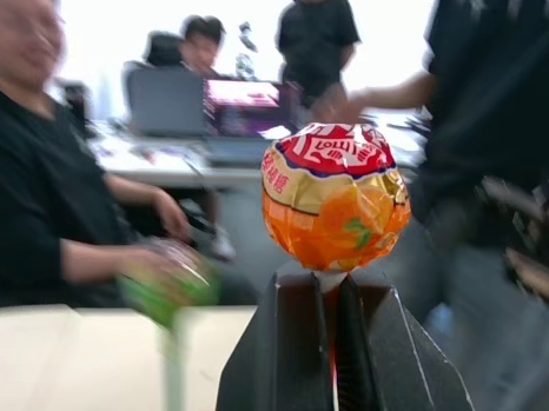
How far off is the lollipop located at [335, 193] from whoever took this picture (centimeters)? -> Looks like 7.8 cm.
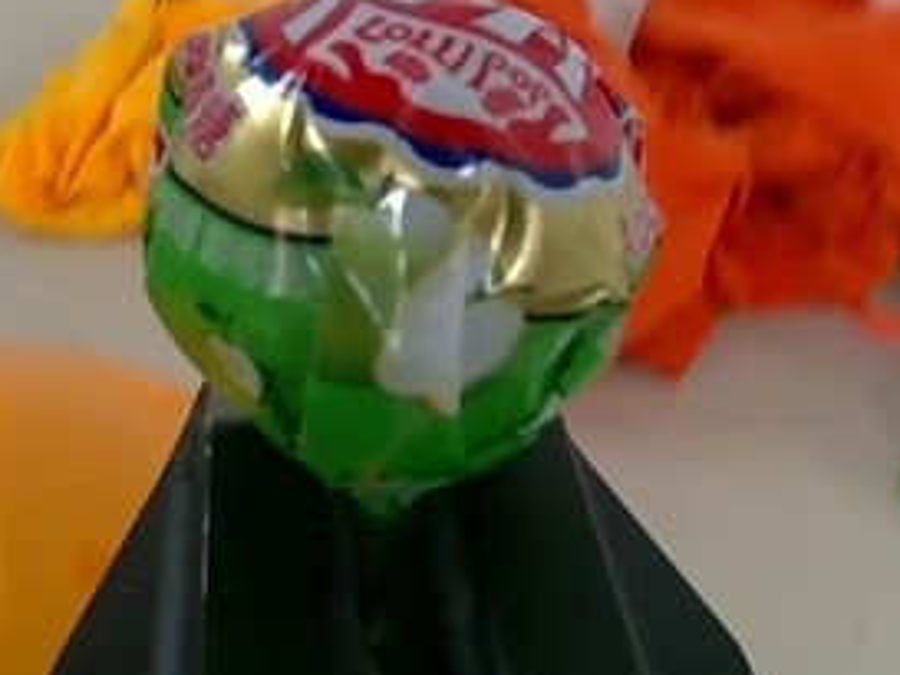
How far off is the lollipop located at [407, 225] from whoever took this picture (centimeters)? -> Looks like 6.2 cm.
